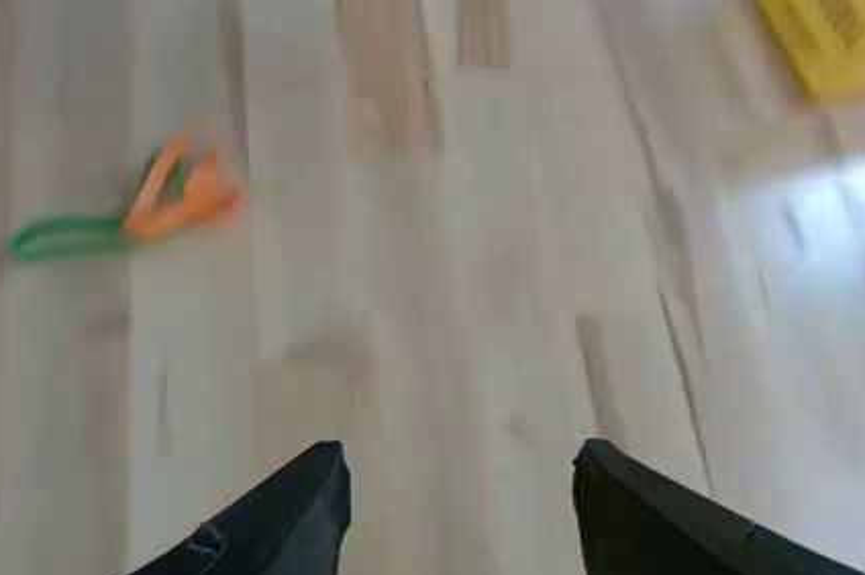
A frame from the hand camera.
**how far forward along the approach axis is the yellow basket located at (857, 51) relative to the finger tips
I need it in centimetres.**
Approximately 25.7 cm

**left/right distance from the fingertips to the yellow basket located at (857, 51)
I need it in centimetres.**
Right by 20.5 cm

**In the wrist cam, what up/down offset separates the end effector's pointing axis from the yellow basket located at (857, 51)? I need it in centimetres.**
Up by 8.5 cm

